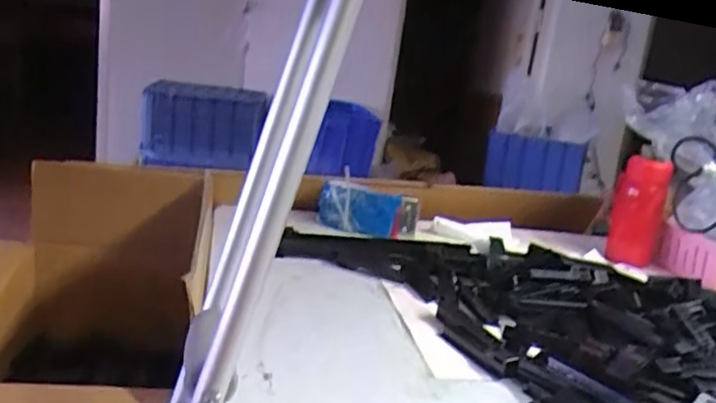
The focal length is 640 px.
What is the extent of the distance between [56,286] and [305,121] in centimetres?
83.6

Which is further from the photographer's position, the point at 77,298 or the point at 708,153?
the point at 77,298

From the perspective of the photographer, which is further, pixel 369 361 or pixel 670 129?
pixel 670 129

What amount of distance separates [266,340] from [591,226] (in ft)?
3.037

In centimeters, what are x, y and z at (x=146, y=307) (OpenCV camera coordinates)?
(-34.2, 17.1, 102.7)

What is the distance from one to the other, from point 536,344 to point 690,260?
472 mm

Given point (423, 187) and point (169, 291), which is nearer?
point (169, 291)

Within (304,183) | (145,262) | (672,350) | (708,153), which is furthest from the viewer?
(304,183)

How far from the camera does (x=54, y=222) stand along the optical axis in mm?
975

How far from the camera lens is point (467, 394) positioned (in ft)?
1.924

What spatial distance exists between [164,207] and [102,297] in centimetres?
22.2

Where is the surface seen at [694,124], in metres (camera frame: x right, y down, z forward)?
(0.561, -0.128, 1.061)

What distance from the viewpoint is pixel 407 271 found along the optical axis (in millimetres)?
872

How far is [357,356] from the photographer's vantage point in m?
0.642

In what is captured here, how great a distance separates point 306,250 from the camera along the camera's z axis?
900 mm

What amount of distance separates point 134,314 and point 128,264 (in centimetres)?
9.6

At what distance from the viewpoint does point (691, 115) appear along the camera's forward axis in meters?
1.067

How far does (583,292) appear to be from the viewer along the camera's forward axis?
79.5 centimetres

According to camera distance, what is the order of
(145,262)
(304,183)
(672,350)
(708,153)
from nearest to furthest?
(672,350), (708,153), (145,262), (304,183)

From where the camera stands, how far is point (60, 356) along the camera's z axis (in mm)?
1051

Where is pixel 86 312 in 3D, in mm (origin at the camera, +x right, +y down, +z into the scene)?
(-445, 182, 1043)

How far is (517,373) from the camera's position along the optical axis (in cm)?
61.6

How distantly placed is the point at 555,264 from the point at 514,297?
9.3 cm
